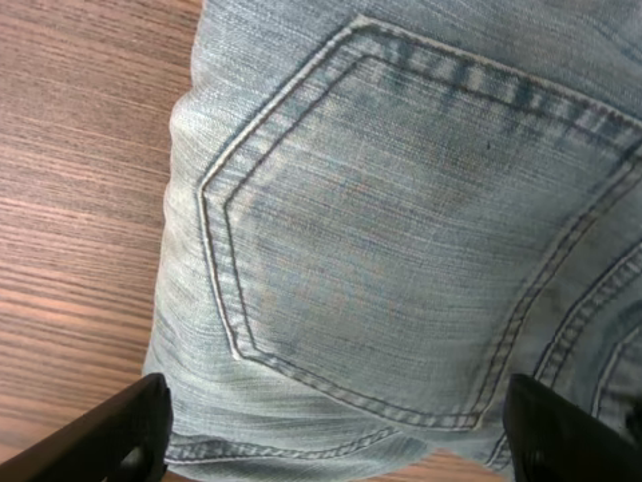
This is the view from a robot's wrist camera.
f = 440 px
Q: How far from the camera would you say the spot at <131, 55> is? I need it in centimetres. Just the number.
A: 15
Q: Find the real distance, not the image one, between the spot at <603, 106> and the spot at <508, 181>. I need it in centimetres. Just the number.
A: 4
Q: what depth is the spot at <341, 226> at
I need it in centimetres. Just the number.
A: 15
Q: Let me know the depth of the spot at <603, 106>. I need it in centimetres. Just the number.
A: 15
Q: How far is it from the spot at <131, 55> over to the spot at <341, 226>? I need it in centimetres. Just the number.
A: 9
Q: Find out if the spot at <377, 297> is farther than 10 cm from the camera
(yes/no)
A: yes
